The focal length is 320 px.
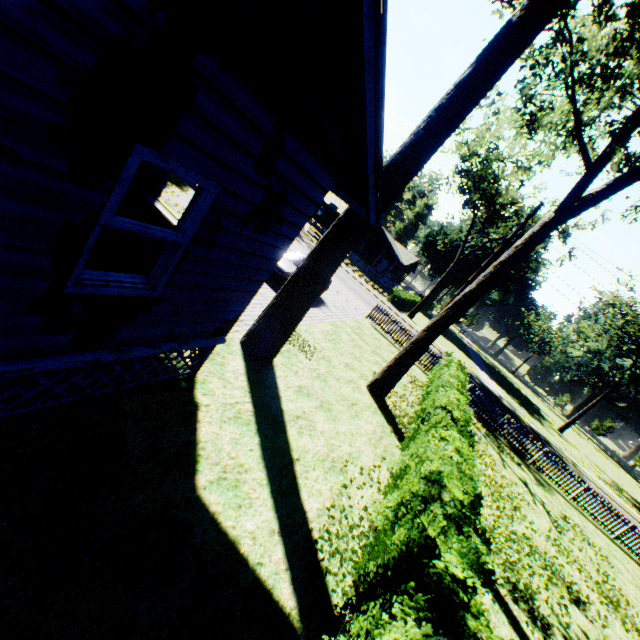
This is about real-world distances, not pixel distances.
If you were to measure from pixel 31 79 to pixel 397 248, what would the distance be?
5508cm

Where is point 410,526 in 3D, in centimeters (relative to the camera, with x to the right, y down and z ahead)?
(128, 292, 453)

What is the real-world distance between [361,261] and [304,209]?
45500 mm

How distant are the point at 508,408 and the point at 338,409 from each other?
2751 cm

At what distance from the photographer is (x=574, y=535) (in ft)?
43.5

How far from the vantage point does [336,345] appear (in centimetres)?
1327

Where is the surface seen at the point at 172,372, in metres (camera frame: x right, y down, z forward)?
(-2.68, 0.95, 5.81)

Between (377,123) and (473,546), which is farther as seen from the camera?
(473,546)

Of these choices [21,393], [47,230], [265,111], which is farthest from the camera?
[21,393]

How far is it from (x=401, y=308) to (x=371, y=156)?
124ft

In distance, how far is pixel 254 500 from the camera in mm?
4965

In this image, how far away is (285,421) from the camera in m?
7.04

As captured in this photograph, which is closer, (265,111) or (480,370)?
(265,111)

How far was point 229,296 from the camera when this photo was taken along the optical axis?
527 cm

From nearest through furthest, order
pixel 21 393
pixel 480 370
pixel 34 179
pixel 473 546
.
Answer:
pixel 34 179
pixel 21 393
pixel 473 546
pixel 480 370

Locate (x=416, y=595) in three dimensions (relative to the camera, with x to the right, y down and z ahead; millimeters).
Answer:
(966, 2758, 3203)

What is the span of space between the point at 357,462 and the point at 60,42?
312 inches

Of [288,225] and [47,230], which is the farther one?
[288,225]

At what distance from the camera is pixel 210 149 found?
10.4ft

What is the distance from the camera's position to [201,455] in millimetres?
5000

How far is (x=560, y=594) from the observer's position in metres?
8.64

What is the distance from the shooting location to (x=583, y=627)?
8102 millimetres

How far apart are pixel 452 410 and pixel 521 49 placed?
853cm
